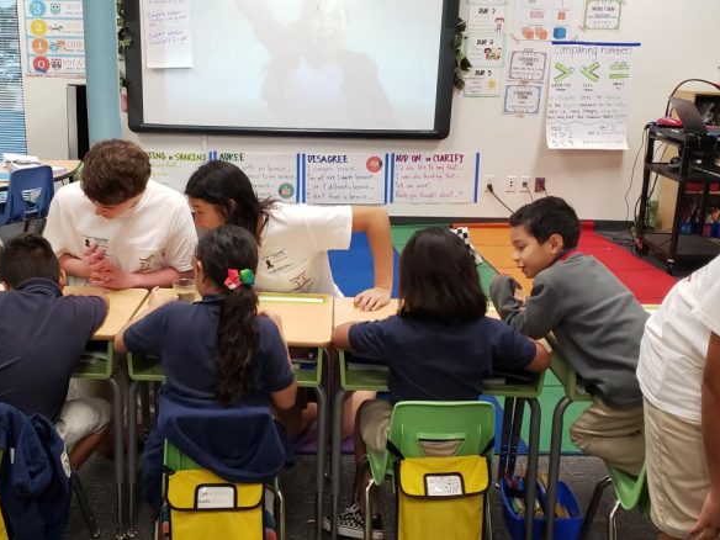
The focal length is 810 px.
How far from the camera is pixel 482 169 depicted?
6.18 meters

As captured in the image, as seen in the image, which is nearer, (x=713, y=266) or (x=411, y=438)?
(x=713, y=266)

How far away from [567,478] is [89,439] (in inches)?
63.4

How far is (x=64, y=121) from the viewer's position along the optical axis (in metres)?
6.20

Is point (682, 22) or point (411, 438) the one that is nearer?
point (411, 438)

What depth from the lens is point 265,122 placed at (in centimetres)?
584

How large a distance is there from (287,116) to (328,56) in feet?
1.69

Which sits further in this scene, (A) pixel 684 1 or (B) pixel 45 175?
(A) pixel 684 1

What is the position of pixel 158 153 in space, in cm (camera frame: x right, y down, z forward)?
(-149, -86, 588)

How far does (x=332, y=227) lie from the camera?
8.64 ft

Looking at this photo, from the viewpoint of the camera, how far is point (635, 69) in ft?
19.9

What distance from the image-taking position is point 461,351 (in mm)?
2063

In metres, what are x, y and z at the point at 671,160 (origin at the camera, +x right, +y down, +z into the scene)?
(2.16, -0.76, 5.84)

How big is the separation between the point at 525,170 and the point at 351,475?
155 inches

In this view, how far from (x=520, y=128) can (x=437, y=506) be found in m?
4.52

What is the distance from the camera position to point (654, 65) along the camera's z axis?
20.0 feet

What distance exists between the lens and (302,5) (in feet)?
18.4

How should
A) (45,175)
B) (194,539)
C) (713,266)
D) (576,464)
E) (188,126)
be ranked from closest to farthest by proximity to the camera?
(713,266) < (194,539) < (576,464) < (45,175) < (188,126)

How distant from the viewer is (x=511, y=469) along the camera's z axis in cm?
272

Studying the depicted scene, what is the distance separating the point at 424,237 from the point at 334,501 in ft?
2.81

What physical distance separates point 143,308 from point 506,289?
106 cm

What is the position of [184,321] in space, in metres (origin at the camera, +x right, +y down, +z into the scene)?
(-0.44, 0.13, 1.98)

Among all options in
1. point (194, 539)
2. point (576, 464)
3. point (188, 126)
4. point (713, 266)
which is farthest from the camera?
point (188, 126)
